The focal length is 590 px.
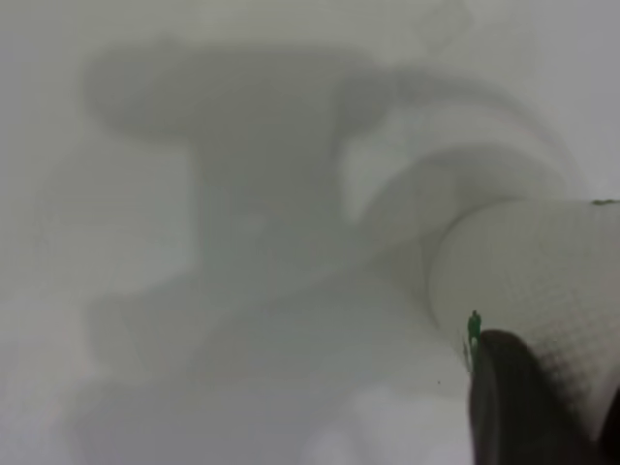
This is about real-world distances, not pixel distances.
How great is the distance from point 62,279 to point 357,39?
0.425ft

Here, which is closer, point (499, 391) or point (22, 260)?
point (499, 391)

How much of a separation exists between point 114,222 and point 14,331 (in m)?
0.050

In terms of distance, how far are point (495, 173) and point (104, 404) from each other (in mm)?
163

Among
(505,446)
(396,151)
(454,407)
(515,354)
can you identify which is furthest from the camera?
(454,407)

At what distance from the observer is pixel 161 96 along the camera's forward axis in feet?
0.648

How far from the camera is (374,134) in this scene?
211mm

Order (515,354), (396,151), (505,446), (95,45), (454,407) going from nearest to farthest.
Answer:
(505,446) < (515,354) < (95,45) < (396,151) < (454,407)

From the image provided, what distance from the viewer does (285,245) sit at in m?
0.212

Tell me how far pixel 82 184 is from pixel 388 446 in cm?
14.8

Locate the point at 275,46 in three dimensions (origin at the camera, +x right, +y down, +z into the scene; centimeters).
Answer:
(-1.4, -6.5, 20.1)

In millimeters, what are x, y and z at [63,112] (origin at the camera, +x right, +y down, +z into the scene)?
(-82, -41, 194)

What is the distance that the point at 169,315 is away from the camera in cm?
21.0

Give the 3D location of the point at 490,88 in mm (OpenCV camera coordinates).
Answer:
(62, -54, 214)

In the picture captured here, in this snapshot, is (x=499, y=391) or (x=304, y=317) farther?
(x=304, y=317)

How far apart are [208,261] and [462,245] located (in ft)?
0.286

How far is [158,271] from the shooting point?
207mm

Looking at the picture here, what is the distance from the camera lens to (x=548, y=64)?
21.5 centimetres

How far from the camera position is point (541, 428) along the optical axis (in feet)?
0.295

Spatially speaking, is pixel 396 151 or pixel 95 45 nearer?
pixel 95 45

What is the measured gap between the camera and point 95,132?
0.196m

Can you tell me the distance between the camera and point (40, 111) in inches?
7.59
